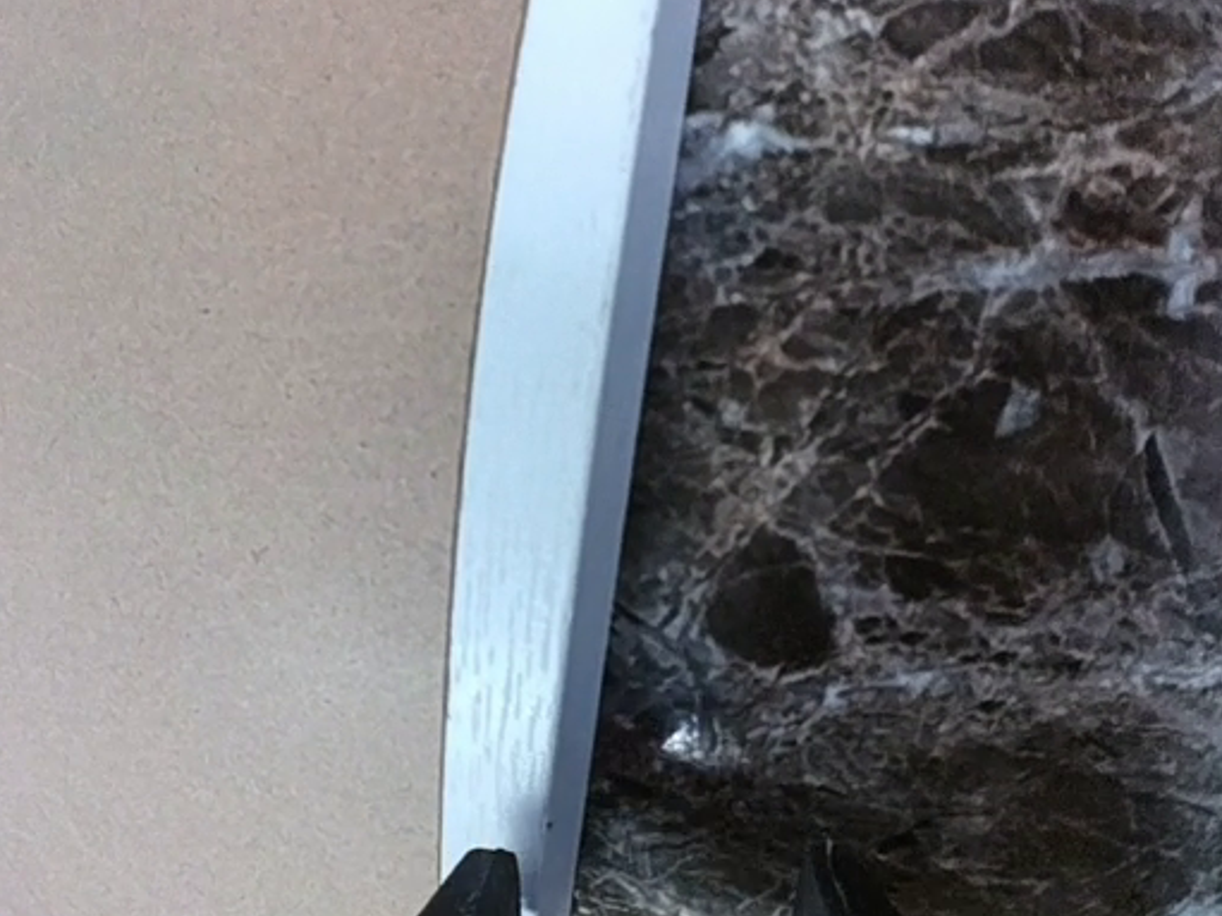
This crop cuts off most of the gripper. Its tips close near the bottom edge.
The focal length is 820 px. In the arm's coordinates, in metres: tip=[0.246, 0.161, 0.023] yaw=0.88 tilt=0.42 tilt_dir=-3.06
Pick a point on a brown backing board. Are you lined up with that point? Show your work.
Brown backing board: at (206, 120)
Spot straight below the gripper: (687, 831)
Gap right in the picture ≈ -0.081 m
Gap up in the picture ≈ 0.106 m
Picture right, in the arm's axes = (cos(yaw), sin(yaw)) = (cos(0.88), sin(0.88)) = (0.637, 0.771)
Picture up, in the arm's axes = (-sin(yaw), cos(yaw)) = (-0.771, 0.637)
Move = gap right × picture right + gap up × picture up = -0.081 × (0.637, 0.771) + 0.106 × (-0.771, 0.637) = (-0.133, 0.005) m
Goal = tip + move = (0.246, 0.161) + (-0.133, 0.005) = (0.113, 0.166) m
Distance to move = √((-0.133)² + 0.005²) = 0.133 m
Lined up (within 0.02 m)? 0.133 ≥ 0.02, so no
